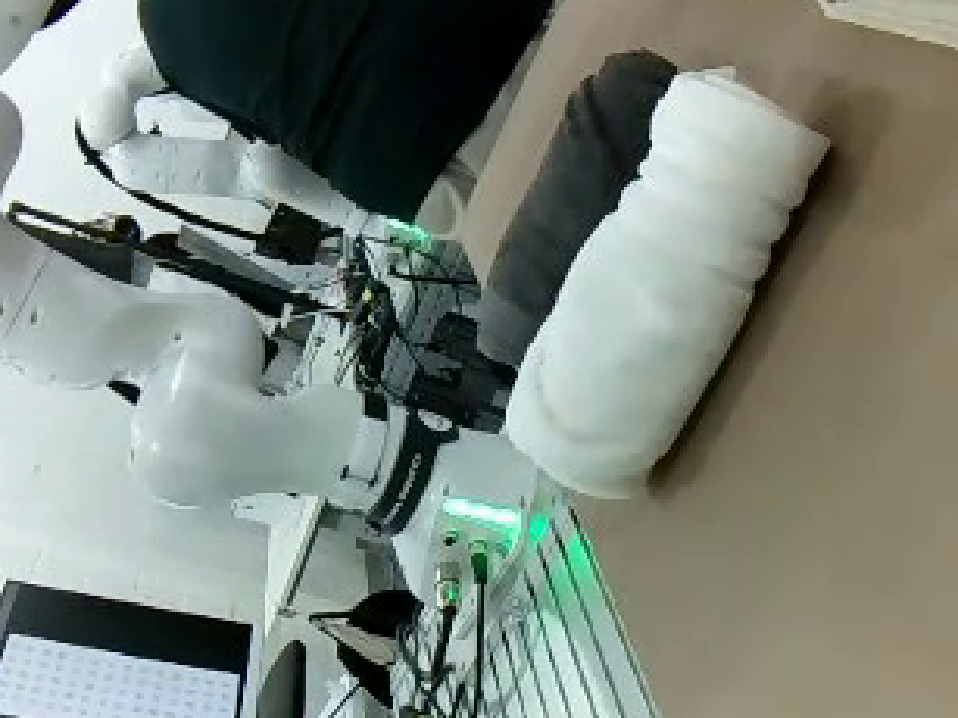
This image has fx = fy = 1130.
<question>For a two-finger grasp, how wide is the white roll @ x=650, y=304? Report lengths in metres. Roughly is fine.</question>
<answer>0.08 metres</answer>
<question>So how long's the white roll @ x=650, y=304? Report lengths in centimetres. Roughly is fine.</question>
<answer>21 centimetres</answer>
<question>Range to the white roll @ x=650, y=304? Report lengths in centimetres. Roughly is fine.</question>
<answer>51 centimetres</answer>
